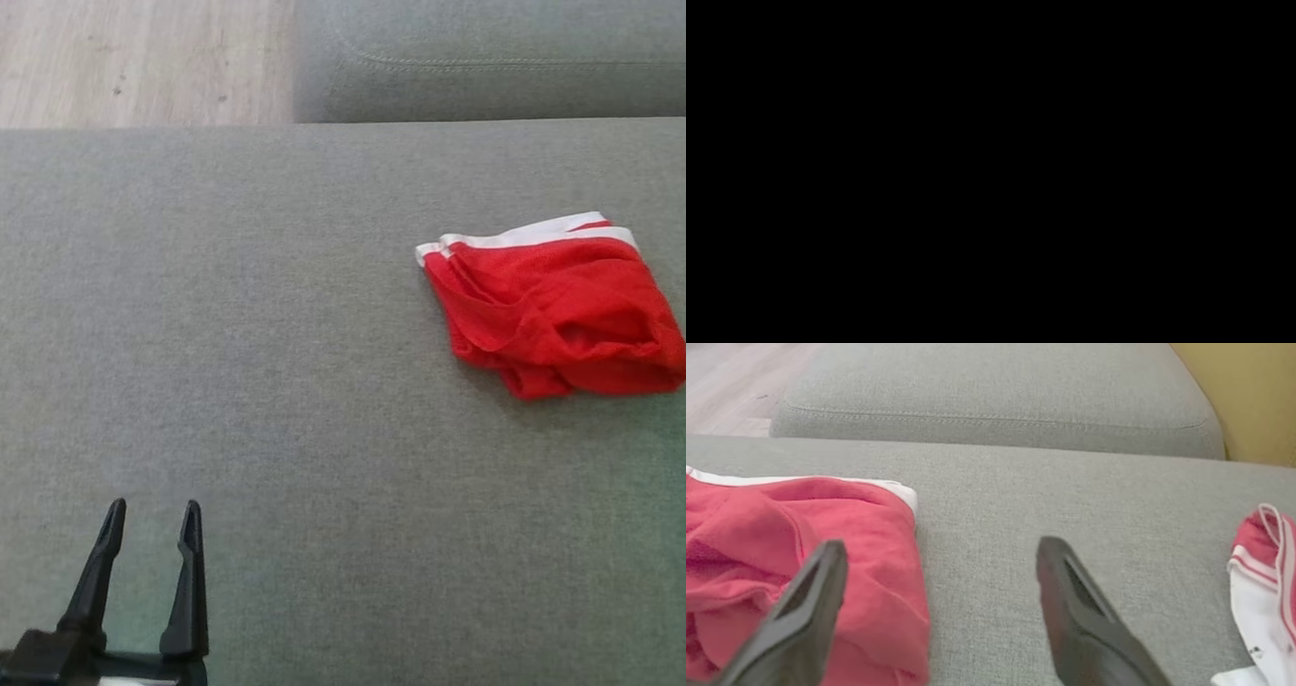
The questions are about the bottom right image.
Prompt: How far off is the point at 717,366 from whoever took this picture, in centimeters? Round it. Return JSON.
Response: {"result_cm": 160}

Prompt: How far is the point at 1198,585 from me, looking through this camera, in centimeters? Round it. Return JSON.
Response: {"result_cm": 27}

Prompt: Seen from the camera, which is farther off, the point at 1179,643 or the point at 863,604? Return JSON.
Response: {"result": "point at 1179,643"}

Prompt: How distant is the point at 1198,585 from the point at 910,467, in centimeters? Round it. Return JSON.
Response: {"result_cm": 21}

